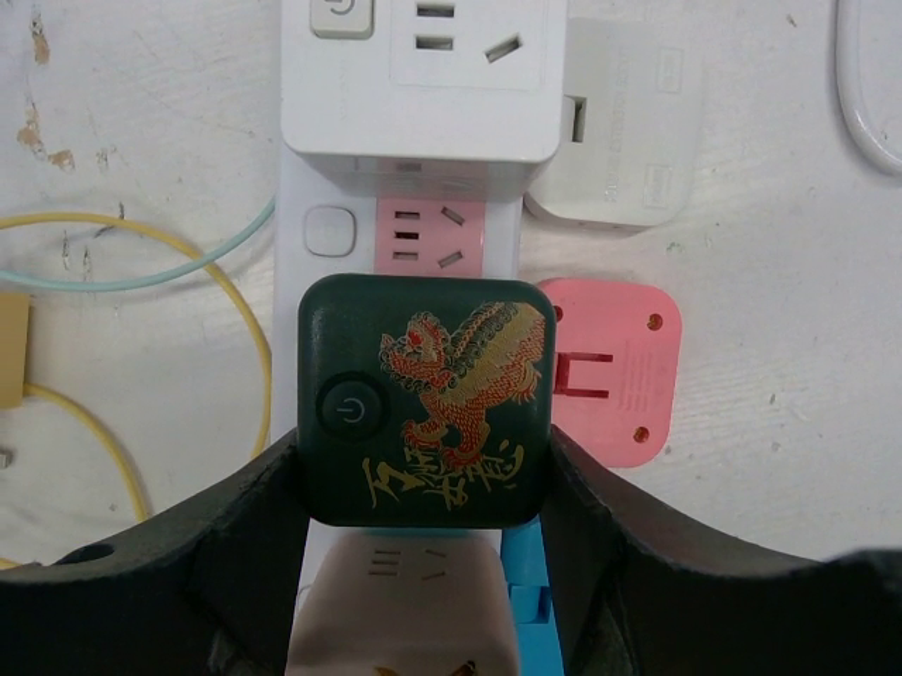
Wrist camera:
### Which side of the image should the pink plug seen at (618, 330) move toward to become horizontally centred?
Left

### Looking through the camera, how would the white adapter seen at (622, 169) have to move, left/right, up/down and forward/back, to end up at the dragon seen at (474, 369)? Measure in inches.
Left by 2.1 inches; down by 2.5 inches; back by 2.8 inches

### With the dragon as the destination, does the pink plug travel closer to the camera or farther from the camera?
Closer

